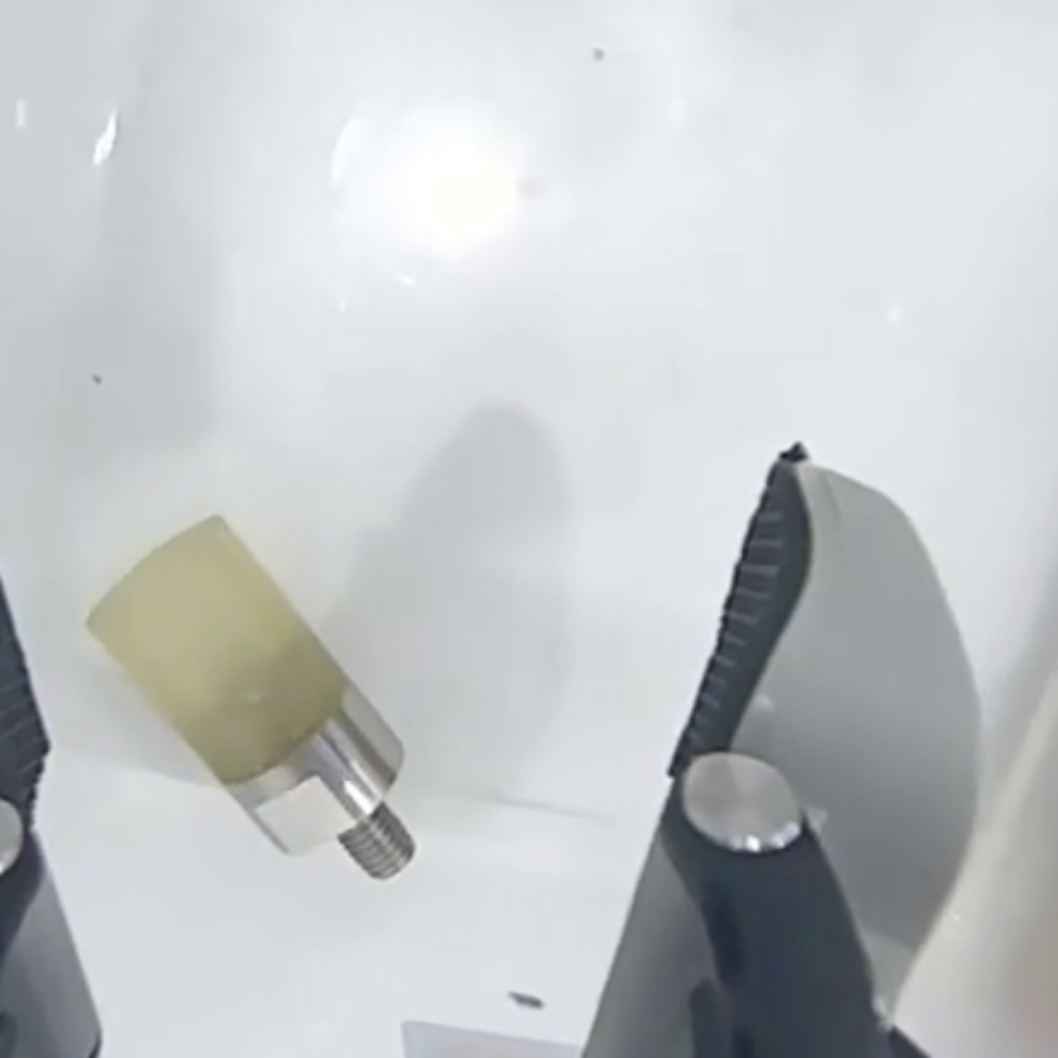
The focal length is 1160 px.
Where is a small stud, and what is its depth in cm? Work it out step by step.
Pixel: (242, 719)
Opposite edges: (142, 558), (398, 871)
Apparent span = √((398 - 142)² + (871 - 558)²) = 404 px
True span ≈ 6.8 cm
Depth = focal length · true span / apparent span = 1160 · 6.8 / 404 = 19.5 cm
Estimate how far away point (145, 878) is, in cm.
19.7
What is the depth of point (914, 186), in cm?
17.4
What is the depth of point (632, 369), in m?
0.179
